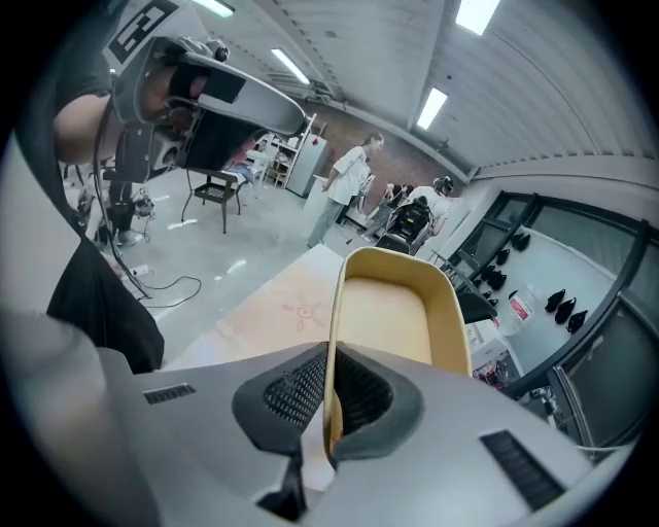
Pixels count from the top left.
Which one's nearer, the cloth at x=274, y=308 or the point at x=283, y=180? Looks like the cloth at x=274, y=308.
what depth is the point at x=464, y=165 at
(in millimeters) Its depth is about 3096 mm.
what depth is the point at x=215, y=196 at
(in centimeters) Its depth is about 147.1 cm.
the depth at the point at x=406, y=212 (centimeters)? 135.6 cm.
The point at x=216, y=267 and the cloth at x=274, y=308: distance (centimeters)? That's roughly 143.9 cm.
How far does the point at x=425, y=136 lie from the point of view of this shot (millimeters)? Maybe 3108 mm.
